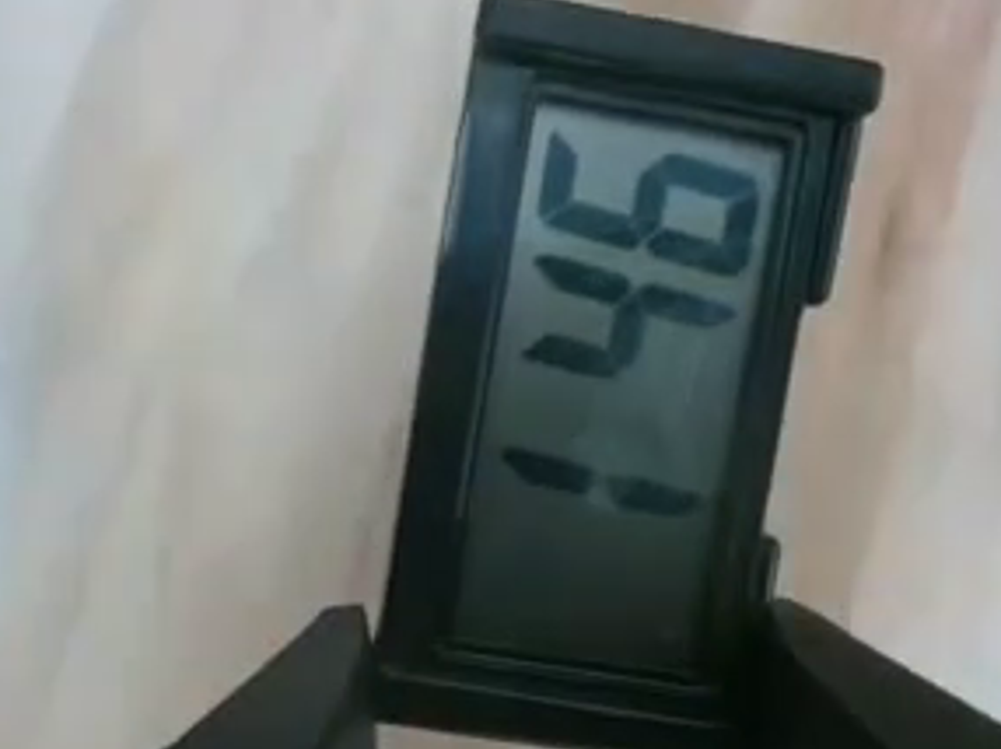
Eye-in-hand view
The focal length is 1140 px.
The breadth of the small black clock seen at <656, 134> is about 3.1 centimeters.
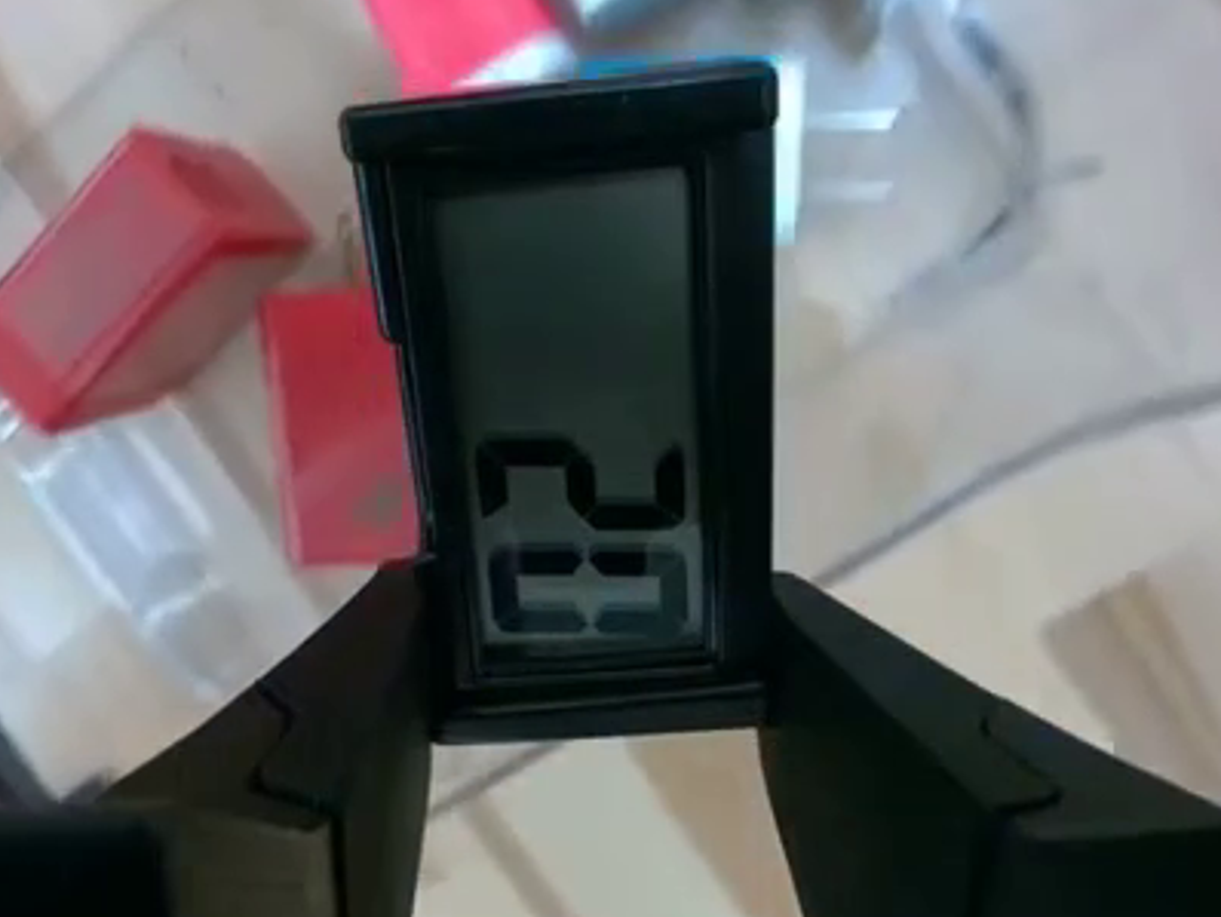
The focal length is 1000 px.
The breadth of the black digital clock seen at <566, 200> is about 3.4 centimeters.
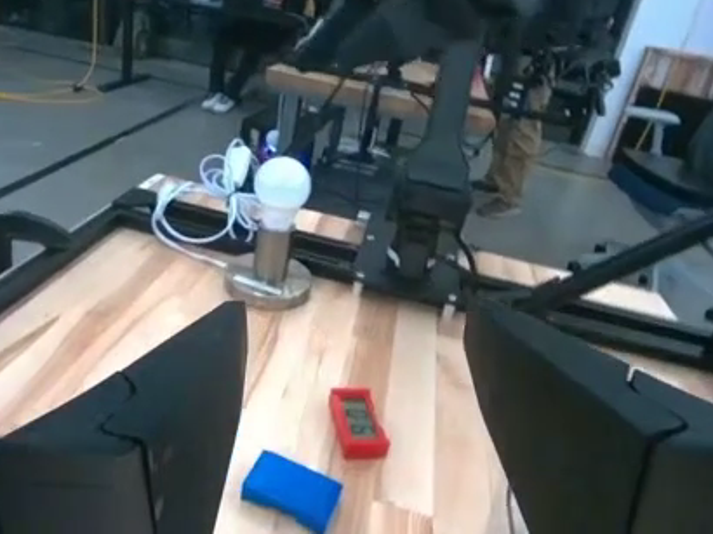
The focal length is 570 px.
The breadth of the red clock seen at <366, 444> is about 3.5 centimeters.
